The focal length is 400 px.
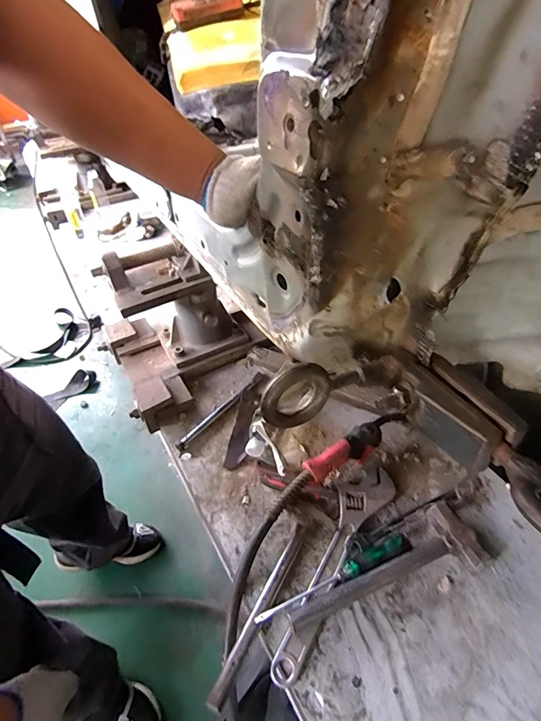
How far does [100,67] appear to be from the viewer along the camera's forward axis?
0.353 m

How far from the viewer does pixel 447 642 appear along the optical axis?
1.847ft

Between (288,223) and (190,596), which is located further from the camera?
(190,596)

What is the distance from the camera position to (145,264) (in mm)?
839

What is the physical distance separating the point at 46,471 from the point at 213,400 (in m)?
0.345

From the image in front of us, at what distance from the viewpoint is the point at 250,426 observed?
2.648 feet

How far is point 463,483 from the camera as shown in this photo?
0.732 metres

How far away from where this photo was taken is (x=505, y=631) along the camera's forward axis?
1.876 feet

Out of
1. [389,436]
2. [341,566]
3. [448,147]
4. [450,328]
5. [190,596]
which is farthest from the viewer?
[190,596]

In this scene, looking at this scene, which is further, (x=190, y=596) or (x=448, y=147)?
(x=190, y=596)

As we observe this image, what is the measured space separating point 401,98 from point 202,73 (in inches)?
32.42

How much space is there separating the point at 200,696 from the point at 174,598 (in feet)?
0.761

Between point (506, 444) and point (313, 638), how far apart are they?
435 millimetres

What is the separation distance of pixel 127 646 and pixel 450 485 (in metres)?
0.877

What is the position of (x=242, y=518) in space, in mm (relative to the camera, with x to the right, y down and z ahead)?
(-49, 275, 704)

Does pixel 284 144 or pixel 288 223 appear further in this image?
pixel 288 223

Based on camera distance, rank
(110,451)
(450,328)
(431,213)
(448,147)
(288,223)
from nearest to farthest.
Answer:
(448,147) < (431,213) < (288,223) < (450,328) < (110,451)

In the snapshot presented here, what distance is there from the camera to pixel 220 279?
23.73 inches

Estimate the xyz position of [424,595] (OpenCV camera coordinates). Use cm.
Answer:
(23.1, 35.3, 60.6)

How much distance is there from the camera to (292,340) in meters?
0.465

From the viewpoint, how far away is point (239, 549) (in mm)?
665

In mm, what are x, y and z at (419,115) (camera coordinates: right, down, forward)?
(93, -154, 254)

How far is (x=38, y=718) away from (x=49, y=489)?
34.1cm
